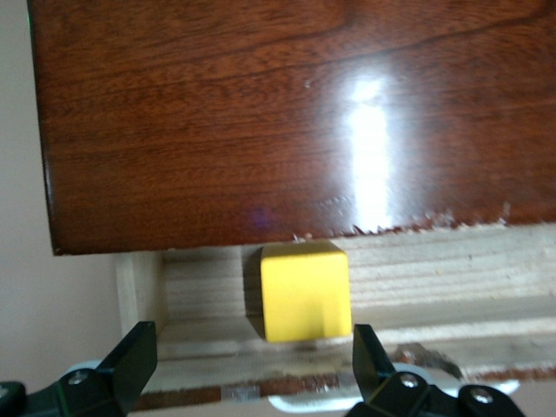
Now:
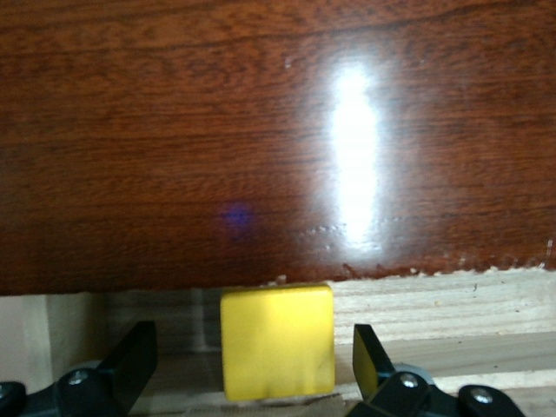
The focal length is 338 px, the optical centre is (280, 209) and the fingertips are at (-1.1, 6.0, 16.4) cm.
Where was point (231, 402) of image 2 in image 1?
[270, 346]
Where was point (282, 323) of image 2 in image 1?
[308, 281]
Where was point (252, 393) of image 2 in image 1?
[286, 337]
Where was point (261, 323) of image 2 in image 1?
[292, 281]
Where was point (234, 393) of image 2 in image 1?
[273, 337]
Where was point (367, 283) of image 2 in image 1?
[376, 255]
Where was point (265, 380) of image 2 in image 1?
[296, 326]
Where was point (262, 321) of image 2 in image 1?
[293, 280]
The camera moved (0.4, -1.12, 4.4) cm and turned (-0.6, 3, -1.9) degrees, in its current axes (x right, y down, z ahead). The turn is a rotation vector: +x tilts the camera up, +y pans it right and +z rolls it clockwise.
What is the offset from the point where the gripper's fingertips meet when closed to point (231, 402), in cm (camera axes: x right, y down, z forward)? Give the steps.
Same point in image 1: (270, 346)
Lens distortion: small
Corrected for the turn = (270, 346) rotated by (0.6, -3, 1.9) degrees = (248, 342)
Disparity in y = 342 - 402 = -60 px
Pixels from centre = 342 - 209 = 133 px
Depth = (focal length * move down - pixels from centre * move ahead) / disparity = (338 * (-1.12) - 133 * 4.4) / (-60) = (-378.56 - 585.2) / (-60) = -963.76 / (-60) = 16.1 cm
Right of the camera = (x - centre x) * depth / focal length = (231 - 280) * 16.1 / 338 = -2.3 cm
Down from the camera = (y - centre y) * depth / focal length = (402 - 209) * 16.1 / 338 = 9.2 cm
From the fingertips = (right, down, depth) - fingertips = (-2.3, 9.2, 16.1) - (-1.1, 6.0, 16.4) = (-1.2, 3.2, -0.3) cm
Between the fingers? no
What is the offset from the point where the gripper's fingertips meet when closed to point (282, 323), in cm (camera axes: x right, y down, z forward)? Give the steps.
Same point in image 1: (308, 281)
Lens distortion: small
Corrected for the turn = (308, 281) rotated by (0.6, -3, 1.9) degrees = (288, 278)
Disparity in y = 278 - 323 = -45 px
Pixels from centre = 278 - 209 = 69 px
Depth = (focal length * move down - pixels from centre * move ahead) / disparity = (338 * (-1.12) - 69 * 4.4) / (-45) = (-378.56 - 303.6) / (-45) = -682.16 / (-45) = 15.2 cm
Right of the camera = (x - centre x) * depth / focal length = (282 - 280) * 15.2 / 338 = 0.1 cm
Down from the camera = (y - centre y) * depth / focal length = (323 - 209) * 15.2 / 338 = 5.1 cm
From the fingertips = (right, down, depth) - fingertips = (0.1, 5.1, 15.2) - (-1.1, 6.0, 16.4) = (1.2, -0.9, -1.2) cm
Between the fingers? yes
